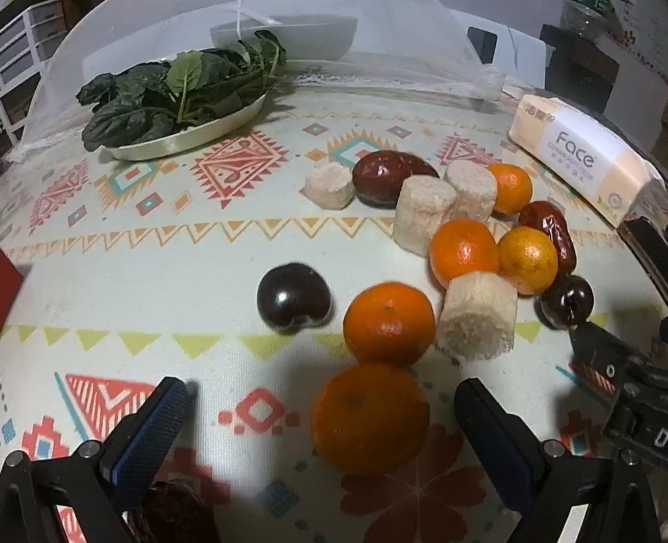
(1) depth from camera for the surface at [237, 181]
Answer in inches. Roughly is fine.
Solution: about 8 in
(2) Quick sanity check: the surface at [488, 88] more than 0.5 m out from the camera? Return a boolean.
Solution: false
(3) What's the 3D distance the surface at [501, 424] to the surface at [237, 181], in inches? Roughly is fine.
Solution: about 8 in
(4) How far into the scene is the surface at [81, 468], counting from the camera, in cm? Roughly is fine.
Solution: about 5 cm
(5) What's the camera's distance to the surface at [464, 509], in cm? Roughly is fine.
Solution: about 8 cm
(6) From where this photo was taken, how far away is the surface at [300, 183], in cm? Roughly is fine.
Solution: about 19 cm
